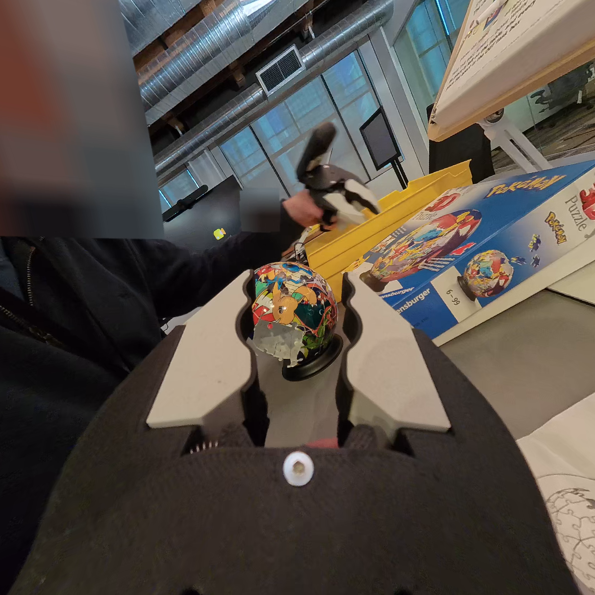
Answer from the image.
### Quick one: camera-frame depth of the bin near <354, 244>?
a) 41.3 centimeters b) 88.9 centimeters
a)

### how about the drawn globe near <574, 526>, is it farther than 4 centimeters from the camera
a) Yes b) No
a)

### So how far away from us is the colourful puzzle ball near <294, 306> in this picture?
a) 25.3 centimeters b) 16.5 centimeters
a)

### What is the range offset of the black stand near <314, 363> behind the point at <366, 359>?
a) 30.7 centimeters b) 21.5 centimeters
b)

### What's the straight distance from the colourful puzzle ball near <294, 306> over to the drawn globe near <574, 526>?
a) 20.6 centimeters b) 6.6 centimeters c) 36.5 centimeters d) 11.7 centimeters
a)

